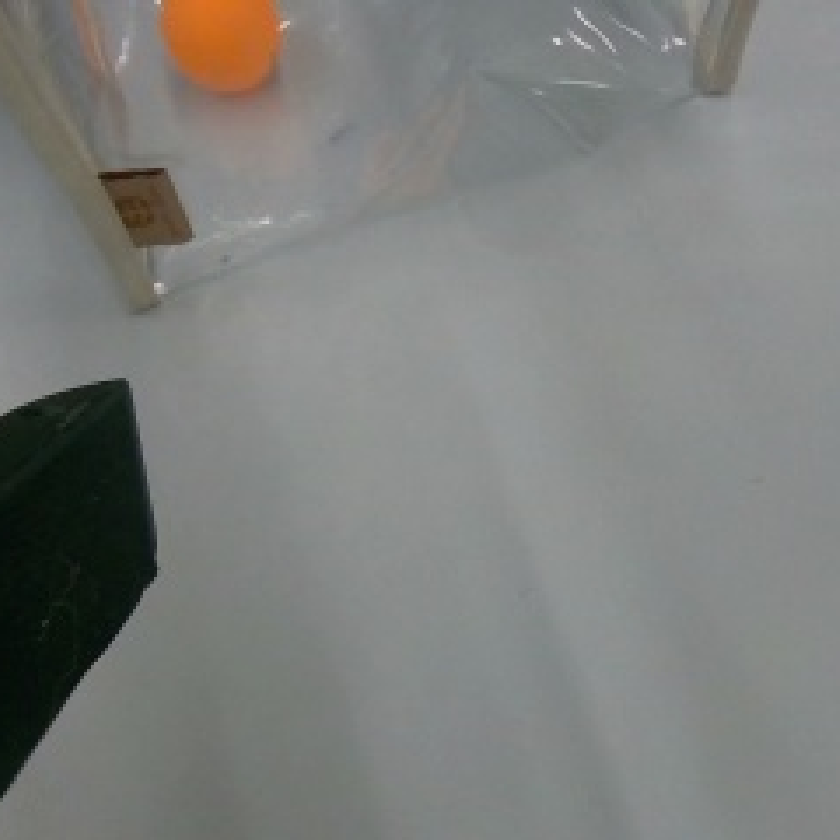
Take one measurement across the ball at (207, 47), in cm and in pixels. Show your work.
Actual size ≈ 3.9 cm
Opposite edges: (166, 47), (278, 47)
Size in pixels = 278 - 166 = 112 px
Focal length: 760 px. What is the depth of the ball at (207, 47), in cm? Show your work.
Depth = focal length · actual size / size in pixels = 760 · 3.9 / 112 = 26.5 cm
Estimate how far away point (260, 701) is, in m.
0.21
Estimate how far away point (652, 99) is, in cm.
28.4
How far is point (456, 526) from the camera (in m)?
0.23
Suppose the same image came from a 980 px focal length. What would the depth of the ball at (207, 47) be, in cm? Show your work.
Depth = focal length · actual size / size in pixels = 980 · 3.9 / 112 = 34.1 cm
